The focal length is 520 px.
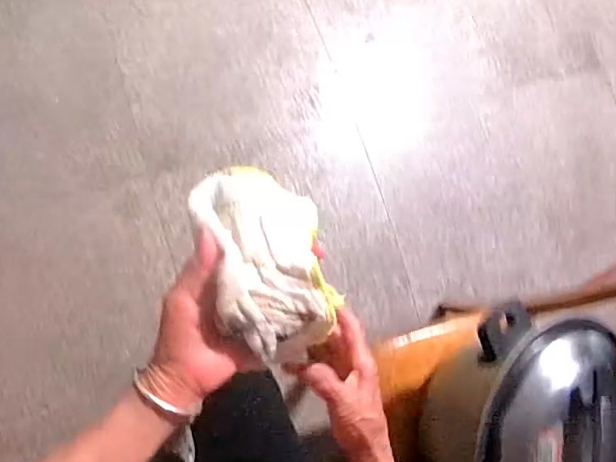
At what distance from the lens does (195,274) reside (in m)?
0.360

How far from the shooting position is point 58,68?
4.265 ft

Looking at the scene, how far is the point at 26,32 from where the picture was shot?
4.270 feet

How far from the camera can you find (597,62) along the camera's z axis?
5.897ft

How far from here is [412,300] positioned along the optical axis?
145.4 centimetres

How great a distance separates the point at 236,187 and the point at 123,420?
20.0 cm

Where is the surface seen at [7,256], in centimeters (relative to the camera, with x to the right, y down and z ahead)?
(-78.7, 6.9, 119.3)

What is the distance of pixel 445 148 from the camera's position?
1.567 meters

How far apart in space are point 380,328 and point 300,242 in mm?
1099

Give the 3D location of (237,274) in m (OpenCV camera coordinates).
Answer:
(-0.050, 0.031, 0.364)

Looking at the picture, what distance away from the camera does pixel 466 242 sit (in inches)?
60.09

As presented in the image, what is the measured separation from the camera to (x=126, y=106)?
1.317m

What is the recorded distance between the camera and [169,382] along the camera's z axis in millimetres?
358

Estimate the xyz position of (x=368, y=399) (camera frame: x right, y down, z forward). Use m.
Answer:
(0.057, 0.147, 0.436)
